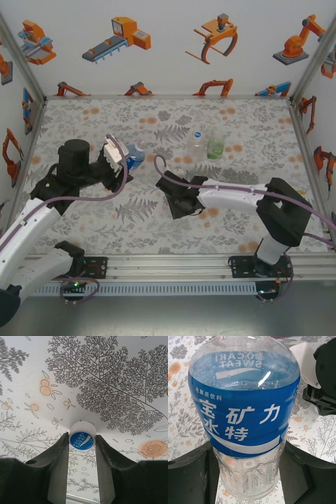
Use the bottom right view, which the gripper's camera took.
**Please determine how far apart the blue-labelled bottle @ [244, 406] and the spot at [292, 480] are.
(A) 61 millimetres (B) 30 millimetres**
(A) 61 millimetres

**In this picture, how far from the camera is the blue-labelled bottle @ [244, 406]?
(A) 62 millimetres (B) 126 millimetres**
(A) 62 millimetres

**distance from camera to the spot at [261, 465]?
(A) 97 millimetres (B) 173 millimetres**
(A) 97 millimetres

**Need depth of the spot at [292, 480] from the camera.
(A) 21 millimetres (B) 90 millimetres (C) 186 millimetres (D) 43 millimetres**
(B) 90 millimetres

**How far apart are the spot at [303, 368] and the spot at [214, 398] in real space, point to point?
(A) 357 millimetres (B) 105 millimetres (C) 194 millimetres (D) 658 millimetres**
(C) 194 millimetres

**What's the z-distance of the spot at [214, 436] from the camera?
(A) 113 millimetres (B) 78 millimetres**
(B) 78 millimetres

